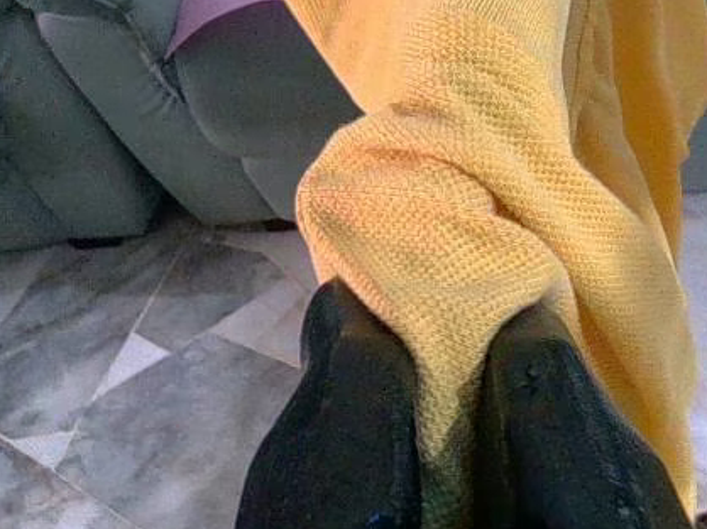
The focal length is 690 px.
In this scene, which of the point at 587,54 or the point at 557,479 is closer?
the point at 557,479

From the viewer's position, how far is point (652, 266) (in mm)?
114

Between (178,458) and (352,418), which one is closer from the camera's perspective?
(352,418)

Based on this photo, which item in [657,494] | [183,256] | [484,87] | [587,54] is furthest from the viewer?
[183,256]

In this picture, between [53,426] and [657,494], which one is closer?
[657,494]

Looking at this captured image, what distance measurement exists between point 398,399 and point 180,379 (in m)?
1.060

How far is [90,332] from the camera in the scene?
120.3cm

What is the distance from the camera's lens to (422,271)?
0.081m

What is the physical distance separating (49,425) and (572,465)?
1.162m

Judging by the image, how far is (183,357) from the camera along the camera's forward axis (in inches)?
43.52

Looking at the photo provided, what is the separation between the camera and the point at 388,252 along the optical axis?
0.084 metres

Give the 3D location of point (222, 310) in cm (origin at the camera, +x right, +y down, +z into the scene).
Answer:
(-21.9, 7.7, 115.1)

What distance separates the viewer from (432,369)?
73 mm

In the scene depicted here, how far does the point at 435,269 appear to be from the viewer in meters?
0.080

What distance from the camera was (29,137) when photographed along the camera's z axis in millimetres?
1107

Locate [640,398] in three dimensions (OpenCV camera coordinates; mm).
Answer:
(51, 24, 117)

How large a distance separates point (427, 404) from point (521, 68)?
0.178ft

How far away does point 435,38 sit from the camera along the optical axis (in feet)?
0.330

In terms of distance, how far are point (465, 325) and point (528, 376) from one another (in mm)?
11

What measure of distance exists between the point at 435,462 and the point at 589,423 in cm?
1.7

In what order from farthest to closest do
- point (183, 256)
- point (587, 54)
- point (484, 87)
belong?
point (183, 256)
point (587, 54)
point (484, 87)

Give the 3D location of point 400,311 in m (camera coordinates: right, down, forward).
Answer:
(0.005, 0.005, 0.076)

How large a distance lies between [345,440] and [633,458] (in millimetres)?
26
